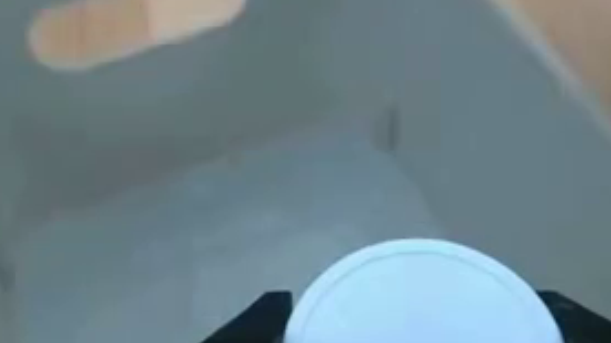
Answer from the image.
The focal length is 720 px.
what depth is pixel column 452, row 288 at
[centimeters] No need to be exact. 9
So is pixel column 27, row 299 further from the camera than 40 cm, would you say? no
Judging from the image, how far is pixel column 7, row 193 from pixel column 27, row 299? [centimeters] No need to be exact. 3
Compute the norm of the vector from pixel column 452, row 288 to pixel column 89, row 85. [centimeters] No need to be exact. 13
Please tell me the depth of pixel column 335, row 184 as seen from the camera. [centimeters] No need to be exact. 22
How far off is pixel column 85, row 260 from whoever took this picture? [centimeters] No need to be exact. 21
